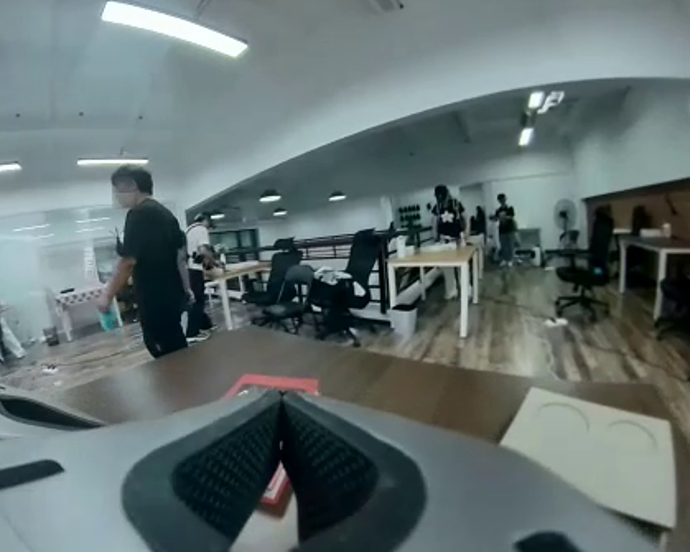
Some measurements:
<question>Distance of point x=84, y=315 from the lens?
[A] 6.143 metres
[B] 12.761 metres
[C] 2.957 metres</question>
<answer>[C] 2.957 metres</answer>
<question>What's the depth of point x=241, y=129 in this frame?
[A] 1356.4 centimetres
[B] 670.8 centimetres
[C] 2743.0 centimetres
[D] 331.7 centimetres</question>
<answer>[D] 331.7 centimetres</answer>
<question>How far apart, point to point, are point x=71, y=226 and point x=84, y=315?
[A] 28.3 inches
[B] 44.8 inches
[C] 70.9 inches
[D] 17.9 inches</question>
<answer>[C] 70.9 inches</answer>
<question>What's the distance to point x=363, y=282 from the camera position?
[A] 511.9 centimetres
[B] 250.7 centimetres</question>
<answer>[B] 250.7 centimetres</answer>
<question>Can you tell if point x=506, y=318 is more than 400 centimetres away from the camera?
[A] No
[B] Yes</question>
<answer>[A] No</answer>
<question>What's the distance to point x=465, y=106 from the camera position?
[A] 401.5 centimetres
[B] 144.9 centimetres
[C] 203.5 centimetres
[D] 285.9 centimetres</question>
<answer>[C] 203.5 centimetres</answer>
